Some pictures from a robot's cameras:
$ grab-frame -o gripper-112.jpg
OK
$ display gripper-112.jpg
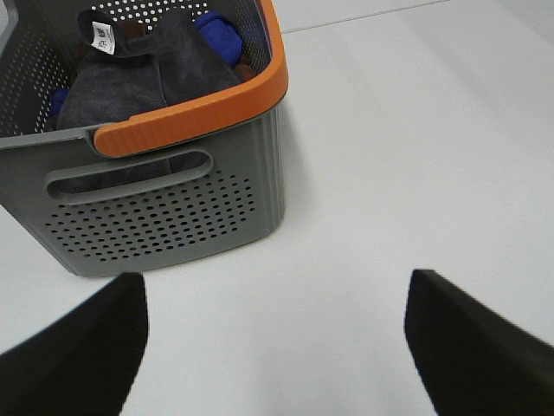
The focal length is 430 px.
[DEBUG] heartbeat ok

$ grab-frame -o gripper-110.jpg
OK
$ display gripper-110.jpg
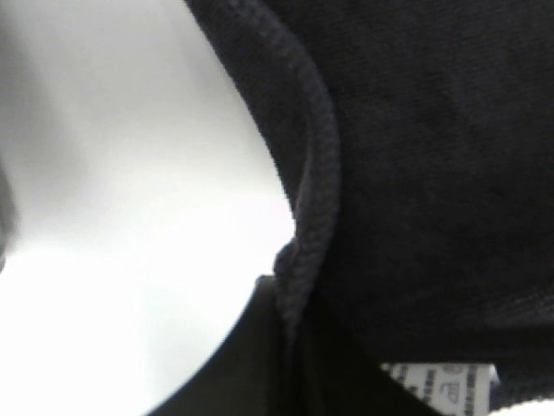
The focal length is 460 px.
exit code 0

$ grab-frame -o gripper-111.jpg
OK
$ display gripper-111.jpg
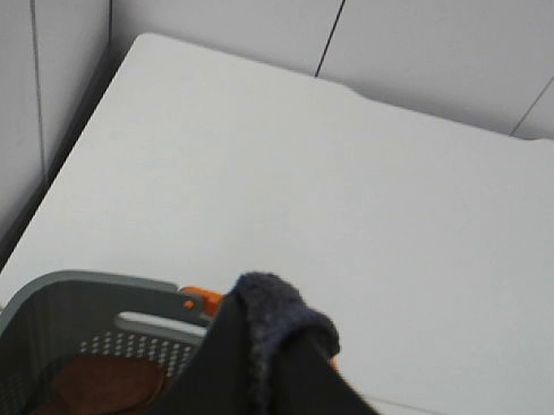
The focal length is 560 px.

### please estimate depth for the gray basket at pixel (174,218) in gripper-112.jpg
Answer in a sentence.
The depth of the gray basket at pixel (174,218) in gripper-112.jpg is 36.8 cm.

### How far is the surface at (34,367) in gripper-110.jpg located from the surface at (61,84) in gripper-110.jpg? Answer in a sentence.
Between the surface at (34,367) in gripper-110.jpg and the surface at (61,84) in gripper-110.jpg, the distance is 14.9 cm.

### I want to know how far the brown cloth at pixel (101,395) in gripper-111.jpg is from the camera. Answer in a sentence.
Looking through the camera, the brown cloth at pixel (101,395) in gripper-111.jpg is about 50.1 cm away.

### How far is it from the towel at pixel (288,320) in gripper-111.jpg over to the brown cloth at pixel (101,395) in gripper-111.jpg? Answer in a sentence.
The distance separating the towel at pixel (288,320) in gripper-111.jpg and the brown cloth at pixel (101,395) in gripper-111.jpg is roughly 45.5 cm.

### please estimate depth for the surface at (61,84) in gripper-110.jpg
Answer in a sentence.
In camera coordinates, the surface at (61,84) in gripper-110.jpg has a depth of 14.4 cm.

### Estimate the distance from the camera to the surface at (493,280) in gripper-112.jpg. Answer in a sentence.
Relative to the camera, the surface at (493,280) in gripper-112.jpg sits at a depth of 39.0 cm.

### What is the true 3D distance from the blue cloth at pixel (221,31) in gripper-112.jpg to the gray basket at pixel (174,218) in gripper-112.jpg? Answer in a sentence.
The segment joining the blue cloth at pixel (221,31) in gripper-112.jpg and the gray basket at pixel (174,218) in gripper-112.jpg has a length of 28.7 cm.

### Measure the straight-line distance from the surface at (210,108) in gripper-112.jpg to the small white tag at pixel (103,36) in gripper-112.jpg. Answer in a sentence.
The 3D distance between the surface at (210,108) in gripper-112.jpg and the small white tag at pixel (103,36) in gripper-112.jpg comes to 27.4 cm.

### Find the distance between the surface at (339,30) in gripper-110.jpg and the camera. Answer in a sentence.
The estimated depth of the surface at (339,30) in gripper-110.jpg from the camera is 12.3 cm.

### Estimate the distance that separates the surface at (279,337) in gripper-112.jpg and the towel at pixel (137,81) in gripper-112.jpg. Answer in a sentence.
The vector from the surface at (279,337) in gripper-112.jpg to the towel at pixel (137,81) in gripper-112.jpg has a length of 31.7 cm.

